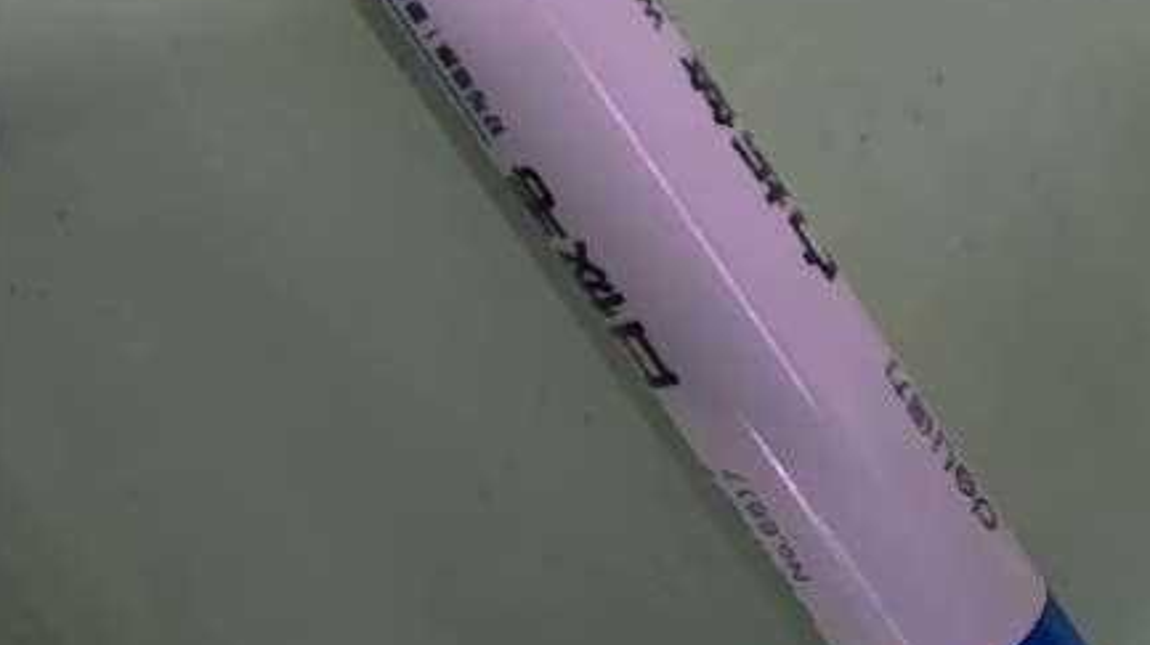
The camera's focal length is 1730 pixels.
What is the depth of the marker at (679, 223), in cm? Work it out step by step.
True size ≈ 1.6 cm
Endpoints: (579, 291), (769, 164)
Size in the image = √((769 − 579)² + (291 − 164)²) = 229 px
Distance = focal length × true size ÷ size in the image = 1730 × 1.6 ÷ 229 = 12.1 cm
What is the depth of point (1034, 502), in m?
0.134
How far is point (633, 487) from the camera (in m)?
0.132
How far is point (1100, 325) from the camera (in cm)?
13.4
